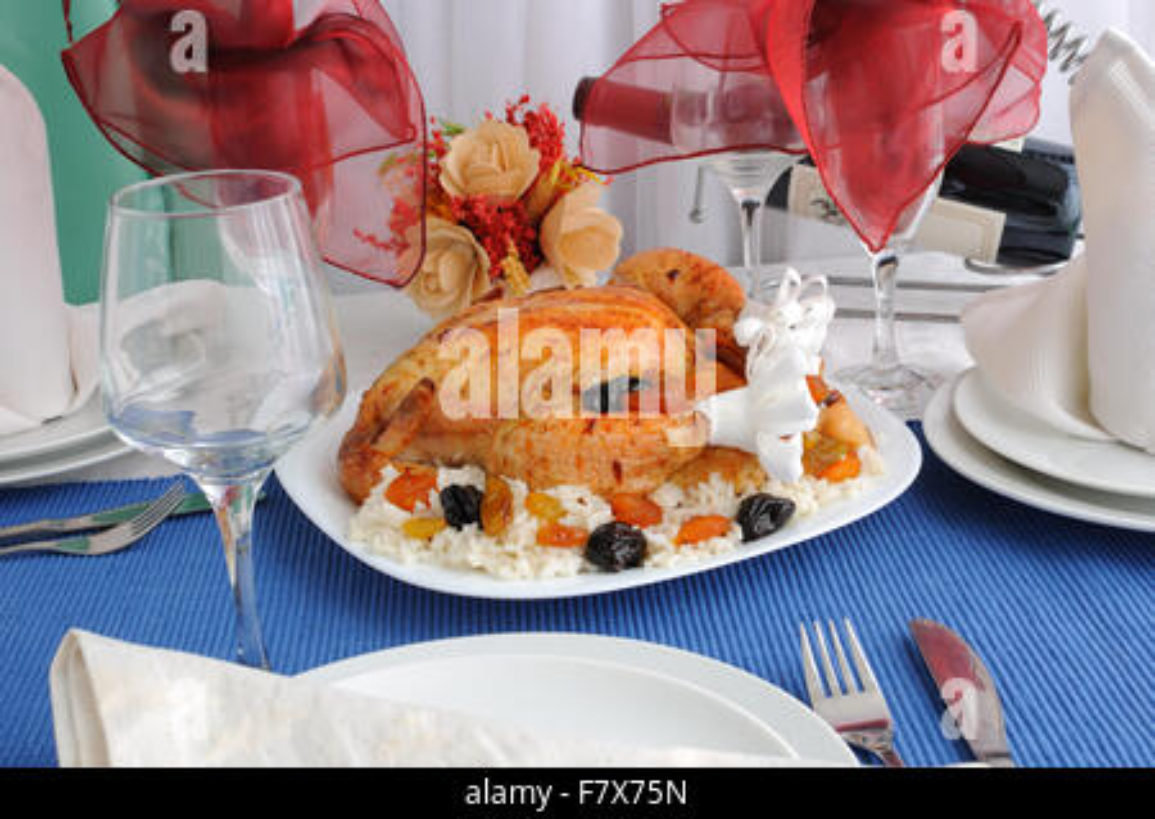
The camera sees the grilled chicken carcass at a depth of 82 centimeters.
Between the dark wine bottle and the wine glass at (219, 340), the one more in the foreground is the wine glass.
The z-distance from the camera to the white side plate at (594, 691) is 64 centimeters.
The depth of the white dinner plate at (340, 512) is 84 centimeters.
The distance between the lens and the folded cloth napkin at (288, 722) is 55 centimeters.
